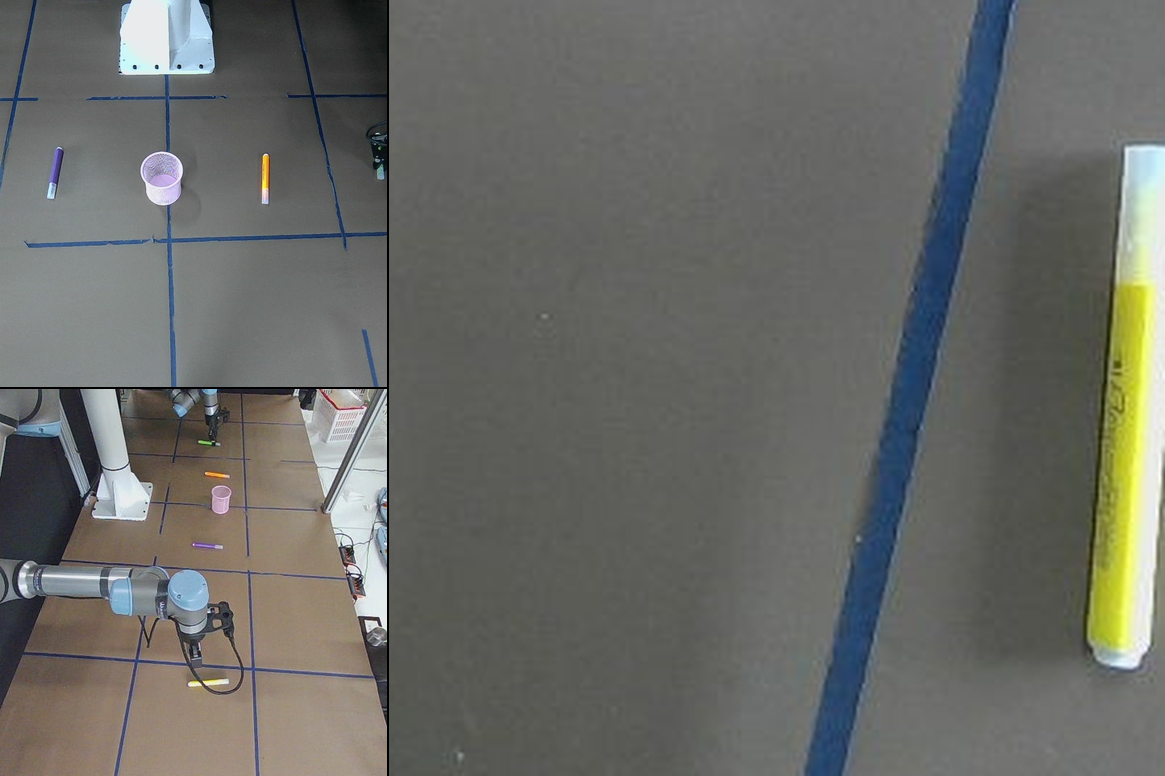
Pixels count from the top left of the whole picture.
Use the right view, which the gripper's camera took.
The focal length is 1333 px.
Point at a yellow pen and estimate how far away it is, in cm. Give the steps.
Location: (1131, 405)
Opposite edges: (1116, 667), (1154, 147)
Apparent span = sqrt((1154 - 1116)^2 + (667 - 147)^2) = 521 px
Real span ≈ 13.4 cm
Distance from the camera = focal length * real span / apparent span = 1333 * 13.4 / 521 = 34.3 cm
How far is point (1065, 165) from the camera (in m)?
0.354
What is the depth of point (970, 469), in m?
0.353
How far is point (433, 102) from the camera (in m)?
0.357
